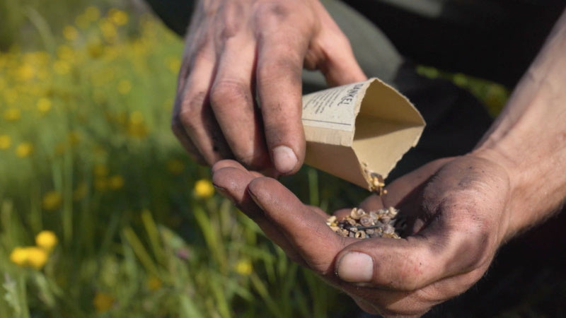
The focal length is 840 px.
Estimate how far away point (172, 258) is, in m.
0.58
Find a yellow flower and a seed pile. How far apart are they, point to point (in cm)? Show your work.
Yellow flower: at (29, 256), depth ~ 50.6 cm
Seed pile: at (366, 224), depth ~ 48.6 cm
Gap across the image ~ 20.1 cm
Depth gap = 50.6 - 48.6 = 2.0 cm
Total distance = sqrt(gap across the image**2 + depth gap**2) = sqrt(20.1**2 + 2.0**2) = 20.2 cm
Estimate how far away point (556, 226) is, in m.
0.56
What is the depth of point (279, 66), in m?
0.47
